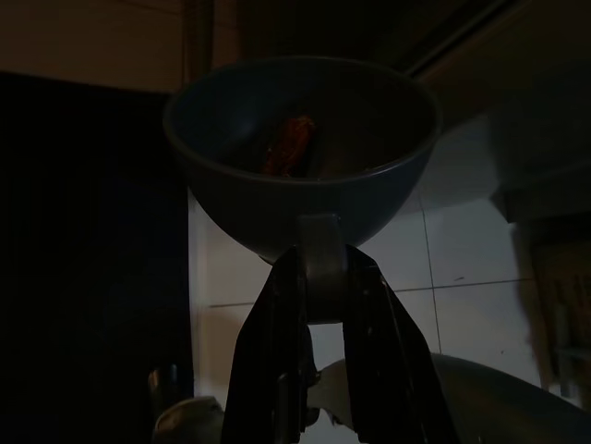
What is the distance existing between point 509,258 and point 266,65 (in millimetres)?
970

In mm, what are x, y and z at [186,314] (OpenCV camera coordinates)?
(-186, 154, 620)

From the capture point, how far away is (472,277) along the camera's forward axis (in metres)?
0.92

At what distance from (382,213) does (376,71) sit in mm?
97

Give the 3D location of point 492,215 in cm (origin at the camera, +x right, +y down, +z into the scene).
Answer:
(50.8, -1.4, 98.2)

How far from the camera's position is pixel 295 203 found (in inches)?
4.76

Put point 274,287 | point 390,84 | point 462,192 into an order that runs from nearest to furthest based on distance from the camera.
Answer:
point 274,287 → point 390,84 → point 462,192

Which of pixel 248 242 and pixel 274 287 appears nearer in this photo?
pixel 274 287

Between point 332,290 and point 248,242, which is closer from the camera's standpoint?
point 332,290

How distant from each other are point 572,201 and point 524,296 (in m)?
0.27

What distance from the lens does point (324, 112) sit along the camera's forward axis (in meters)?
0.22

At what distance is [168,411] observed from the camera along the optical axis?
33.4 centimetres

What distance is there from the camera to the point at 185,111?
0.567 ft

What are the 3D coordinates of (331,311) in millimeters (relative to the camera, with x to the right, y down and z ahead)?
(9, 23, 97)

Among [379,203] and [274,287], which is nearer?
[274,287]

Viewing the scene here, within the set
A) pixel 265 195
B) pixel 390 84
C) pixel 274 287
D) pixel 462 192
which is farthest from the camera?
pixel 462 192

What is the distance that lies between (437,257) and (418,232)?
0.250 ft

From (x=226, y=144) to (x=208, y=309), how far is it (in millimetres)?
487

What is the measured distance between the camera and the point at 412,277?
858 mm

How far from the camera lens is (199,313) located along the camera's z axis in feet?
2.09

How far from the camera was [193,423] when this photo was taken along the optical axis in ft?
1.02

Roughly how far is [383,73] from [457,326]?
0.83 metres

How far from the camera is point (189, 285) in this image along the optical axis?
0.64m
